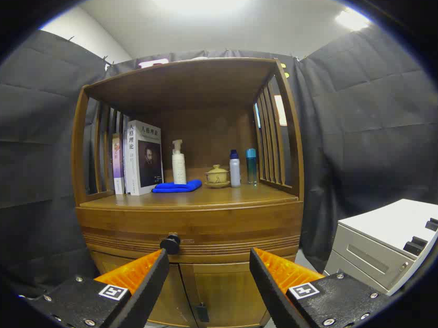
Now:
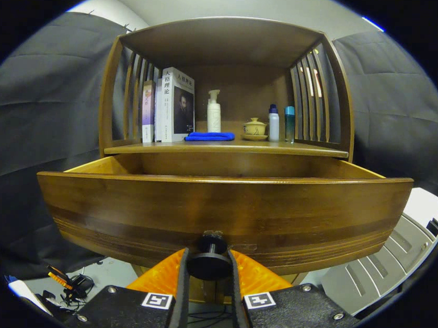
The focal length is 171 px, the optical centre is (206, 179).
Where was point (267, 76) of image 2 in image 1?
[230, 116]
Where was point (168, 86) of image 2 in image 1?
[132, 141]
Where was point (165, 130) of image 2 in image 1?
[133, 185]
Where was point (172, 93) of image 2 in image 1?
[136, 148]
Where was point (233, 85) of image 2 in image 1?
[198, 130]
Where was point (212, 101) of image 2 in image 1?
[176, 151]
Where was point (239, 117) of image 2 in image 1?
[204, 164]
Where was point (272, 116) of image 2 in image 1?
[232, 162]
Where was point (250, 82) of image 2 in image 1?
[213, 126]
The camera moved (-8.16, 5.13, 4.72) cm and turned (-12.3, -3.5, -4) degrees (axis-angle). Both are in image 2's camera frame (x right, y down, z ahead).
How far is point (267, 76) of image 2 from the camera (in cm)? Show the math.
Match in image 1: (230, 116)
Lens distortion: too large to triangulate
Depth: about 53.9 cm
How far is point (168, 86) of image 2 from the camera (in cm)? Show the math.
Match in image 1: (132, 141)
Lens distortion: too large to triangulate
Depth: about 41.4 cm
